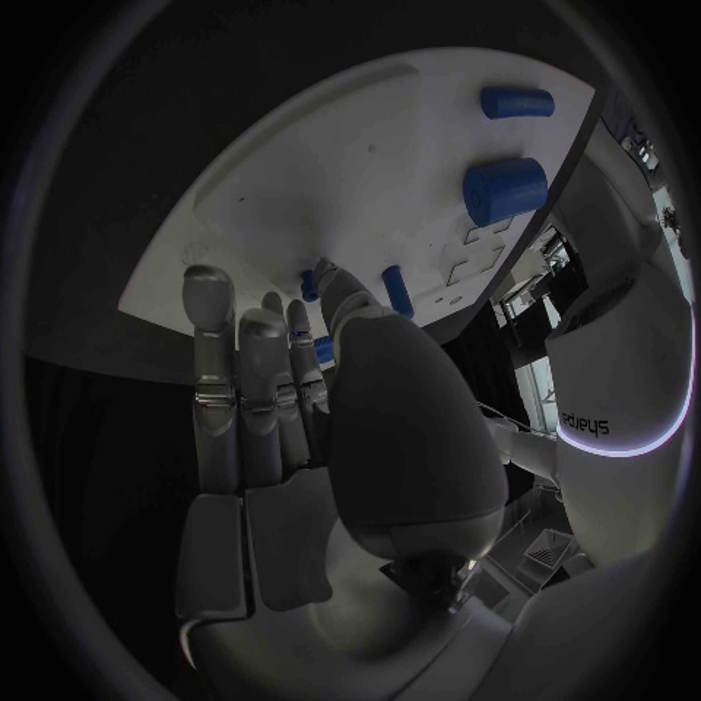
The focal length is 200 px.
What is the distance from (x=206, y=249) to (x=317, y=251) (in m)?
0.067

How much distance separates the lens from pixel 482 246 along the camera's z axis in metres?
0.151

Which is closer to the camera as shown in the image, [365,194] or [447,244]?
[365,194]

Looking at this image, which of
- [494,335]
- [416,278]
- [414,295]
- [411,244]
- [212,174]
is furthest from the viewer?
[494,335]

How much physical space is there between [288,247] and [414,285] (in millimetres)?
166

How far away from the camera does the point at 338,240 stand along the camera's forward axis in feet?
0.356

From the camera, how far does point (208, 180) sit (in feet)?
0.199

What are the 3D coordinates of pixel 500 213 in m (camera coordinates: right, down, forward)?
(0.098, -0.069, 0.090)

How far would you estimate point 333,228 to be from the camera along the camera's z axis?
100 millimetres

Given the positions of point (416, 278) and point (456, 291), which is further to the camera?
point (456, 291)

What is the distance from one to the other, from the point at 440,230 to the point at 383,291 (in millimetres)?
69

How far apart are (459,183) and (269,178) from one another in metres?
0.121

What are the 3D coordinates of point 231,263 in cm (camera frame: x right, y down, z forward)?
(-7.3, -4.4, 10.8)

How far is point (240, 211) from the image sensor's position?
70 mm

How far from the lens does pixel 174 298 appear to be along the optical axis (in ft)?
0.350

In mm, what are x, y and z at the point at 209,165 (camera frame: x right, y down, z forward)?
(-65, -70, 63)

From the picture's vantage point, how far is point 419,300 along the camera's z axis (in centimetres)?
25.3

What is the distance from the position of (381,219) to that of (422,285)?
145mm

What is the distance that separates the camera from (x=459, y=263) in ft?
0.533

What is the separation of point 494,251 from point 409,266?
9.9 centimetres

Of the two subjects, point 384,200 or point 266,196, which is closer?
point 266,196

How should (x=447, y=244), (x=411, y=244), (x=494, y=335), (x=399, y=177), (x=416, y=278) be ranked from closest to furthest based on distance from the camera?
(x=399, y=177) < (x=411, y=244) < (x=447, y=244) < (x=416, y=278) < (x=494, y=335)

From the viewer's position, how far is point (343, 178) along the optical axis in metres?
0.076
